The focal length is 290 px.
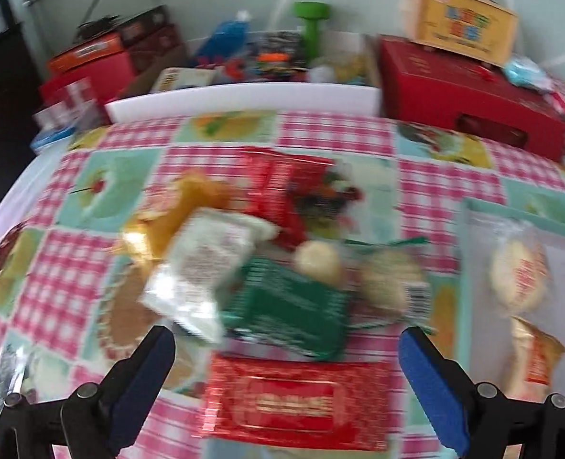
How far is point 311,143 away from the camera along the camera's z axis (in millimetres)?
295

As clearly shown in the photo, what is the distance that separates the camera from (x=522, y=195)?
0.239m

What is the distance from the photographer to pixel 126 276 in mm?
226

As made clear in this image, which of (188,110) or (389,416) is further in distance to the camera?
(188,110)

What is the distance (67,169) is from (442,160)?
462mm

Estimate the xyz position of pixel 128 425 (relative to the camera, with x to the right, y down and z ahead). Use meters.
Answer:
(-0.044, 0.055, 0.061)

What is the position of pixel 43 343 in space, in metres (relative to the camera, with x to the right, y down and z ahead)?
(-0.222, 0.100, 0.190)

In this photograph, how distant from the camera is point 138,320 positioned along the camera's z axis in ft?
0.660

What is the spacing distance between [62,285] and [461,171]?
1.370 feet

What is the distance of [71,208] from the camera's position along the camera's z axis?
0.279 metres

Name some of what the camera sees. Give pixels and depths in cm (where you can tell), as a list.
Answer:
- white packet (205, 269): 17.5 cm
- red gift box (472, 88): 33.3 cm
- red packet (291, 403): 15.2 cm
- green packet (291, 308): 15.9 cm
- yellow case (463, 21)

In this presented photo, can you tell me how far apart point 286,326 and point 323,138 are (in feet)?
0.691

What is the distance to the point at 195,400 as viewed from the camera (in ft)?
0.540

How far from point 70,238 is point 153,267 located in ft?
0.489

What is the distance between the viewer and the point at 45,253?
0.812 feet

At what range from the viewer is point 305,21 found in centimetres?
47.1

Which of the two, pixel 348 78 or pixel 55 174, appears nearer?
pixel 55 174

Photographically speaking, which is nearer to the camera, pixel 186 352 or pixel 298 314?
pixel 298 314
